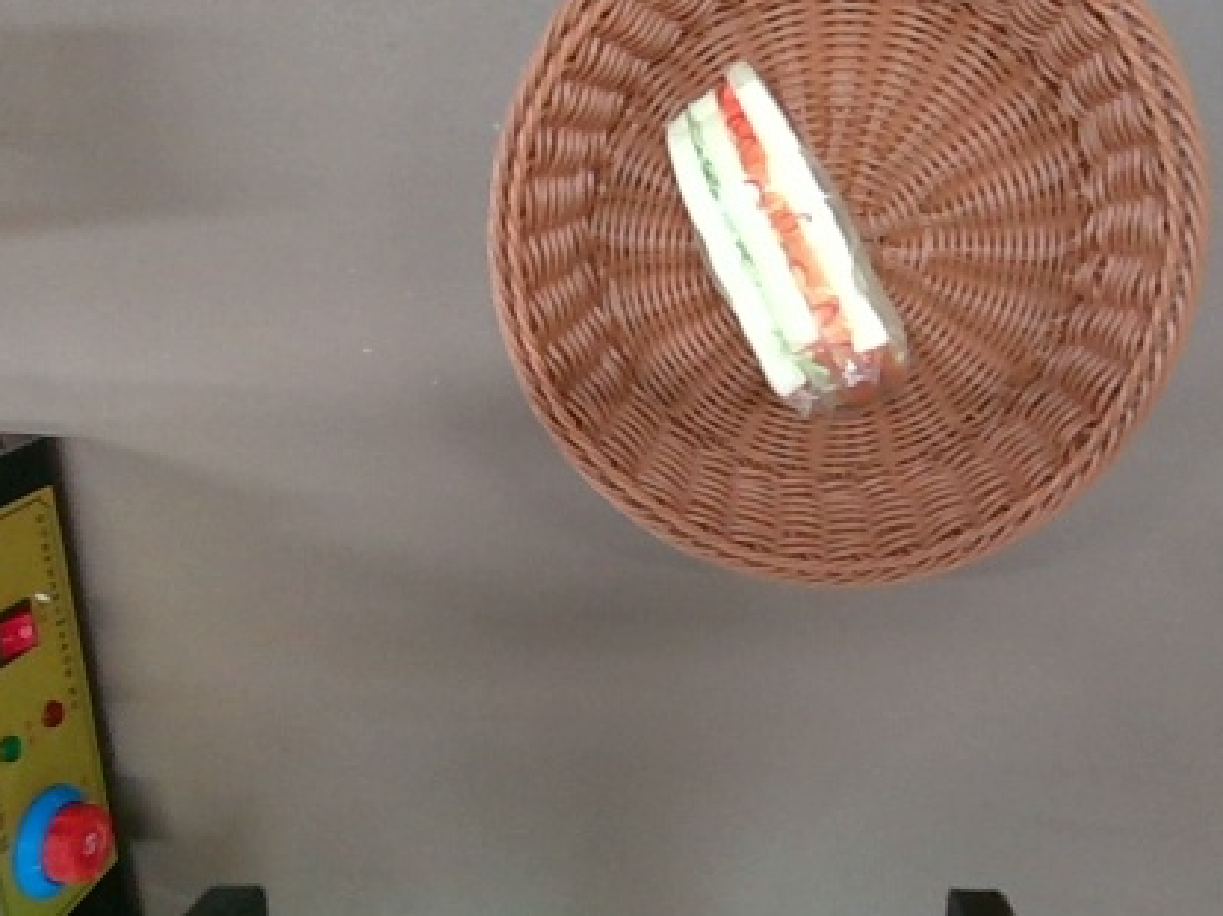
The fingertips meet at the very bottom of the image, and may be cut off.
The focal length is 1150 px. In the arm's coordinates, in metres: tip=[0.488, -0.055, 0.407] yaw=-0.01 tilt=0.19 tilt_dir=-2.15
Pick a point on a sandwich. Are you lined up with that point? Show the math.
Sandwich: at (775, 231)
Where the gripper would land: (754, 384)
Gap right in the picture ≈ 0.011 m
Gap up in the picture ≈ 0.073 m
Picture right, in the arm's axes = (cos(yaw), sin(yaw)) = (cos(-0.01), sin(-0.01)) = (1.000, -0.010)
Picture up, in the arm's axes = (-sin(yaw), cos(yaw)) = (0.010, 1.000)
Move = gap right × picture right + gap up × picture up = 0.011 × (1.000, -0.010) + 0.073 × (0.010, 1.000) = (0.012, 0.073) m
Target = tip + move = (0.488, -0.055) + (0.012, 0.073) = (0.500, 0.018) m
Distance to move = √(0.012² + 0.073²) = 0.074 m
Lined up (within 0.02 m)? 0.074 ≥ 0.02, so no
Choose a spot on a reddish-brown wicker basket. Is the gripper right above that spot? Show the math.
Reddish-brown wicker basket: at (607, 406)
Where the gripper would land: (754, 384)
Gap right in the picture ≈ -0.067 m
Gap up in the picture ≈ -0.008 m
Picture right, in the arm's axes = (cos(yaw), sin(yaw)) = (cos(-0.01), sin(-0.01)) = (1.000, -0.010)
Picture up, in the arm's axes = (-sin(yaw), cos(yaw)) = (0.010, 1.000)
Move = gap right × picture right + gap up × picture up = -0.067 × (1.000, -0.010) + (-0.008) × (0.010, 1.000) = (-0.067, -0.007) m
Target = tip + move = (0.488, -0.055) + (-0.067, -0.007) = (0.421, -0.062) m
Distance to move = √((-0.067)² + (-0.007)²) = 0.067 m
Lined up (within 0.02 m)? 0.067 ≥ 0.02, so no
